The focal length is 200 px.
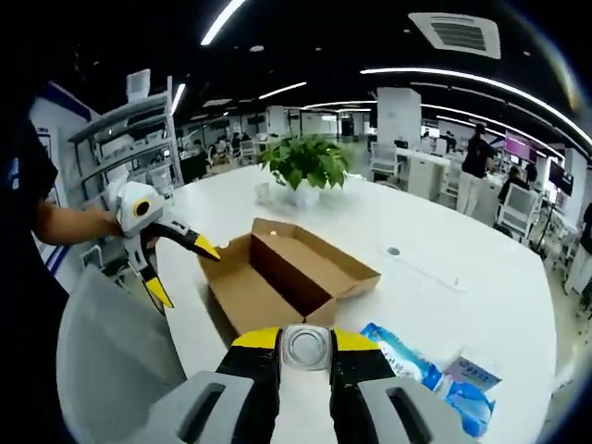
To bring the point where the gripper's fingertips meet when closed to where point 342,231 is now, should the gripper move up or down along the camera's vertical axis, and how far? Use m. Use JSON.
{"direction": "up", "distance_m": 0.076}

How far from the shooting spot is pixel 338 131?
17.583 ft

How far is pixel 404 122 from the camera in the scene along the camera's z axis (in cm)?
417.8

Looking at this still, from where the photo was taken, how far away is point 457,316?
1.041 feet

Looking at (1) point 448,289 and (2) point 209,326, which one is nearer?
(2) point 209,326

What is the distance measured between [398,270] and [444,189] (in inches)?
113.55

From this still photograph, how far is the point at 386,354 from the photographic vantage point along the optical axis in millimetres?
253

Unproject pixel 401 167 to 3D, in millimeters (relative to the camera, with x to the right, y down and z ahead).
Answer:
(1696, -1228, 2987)

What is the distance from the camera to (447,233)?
612 mm

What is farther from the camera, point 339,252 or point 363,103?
point 363,103

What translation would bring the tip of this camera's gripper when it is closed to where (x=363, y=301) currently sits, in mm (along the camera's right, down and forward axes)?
(114, 82, 269)

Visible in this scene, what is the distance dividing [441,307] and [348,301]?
22.7 cm

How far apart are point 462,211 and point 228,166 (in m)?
5.633

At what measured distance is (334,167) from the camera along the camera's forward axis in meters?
0.720

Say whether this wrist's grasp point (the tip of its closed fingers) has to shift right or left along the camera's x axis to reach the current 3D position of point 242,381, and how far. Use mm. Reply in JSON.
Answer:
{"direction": "left", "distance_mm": 32}

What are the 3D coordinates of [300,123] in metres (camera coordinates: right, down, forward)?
(-0.161, -3.632, 5.468)

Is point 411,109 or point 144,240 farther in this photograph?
point 411,109

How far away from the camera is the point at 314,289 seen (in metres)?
0.334

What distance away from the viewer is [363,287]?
35.7cm

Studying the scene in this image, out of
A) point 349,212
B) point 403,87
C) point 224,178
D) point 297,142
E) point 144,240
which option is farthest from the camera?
point 403,87

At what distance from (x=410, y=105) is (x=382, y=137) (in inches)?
51.78

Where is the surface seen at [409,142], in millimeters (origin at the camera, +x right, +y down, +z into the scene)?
(2828, -2582, 4334)

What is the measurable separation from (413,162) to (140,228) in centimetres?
327.5

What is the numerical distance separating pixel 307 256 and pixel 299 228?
4.63 inches

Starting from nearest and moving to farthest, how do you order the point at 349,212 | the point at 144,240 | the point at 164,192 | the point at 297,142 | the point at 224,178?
1. the point at 144,240
2. the point at 297,142
3. the point at 349,212
4. the point at 164,192
5. the point at 224,178

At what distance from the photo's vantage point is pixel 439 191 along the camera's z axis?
8.901 ft

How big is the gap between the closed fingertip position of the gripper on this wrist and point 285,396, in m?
0.223
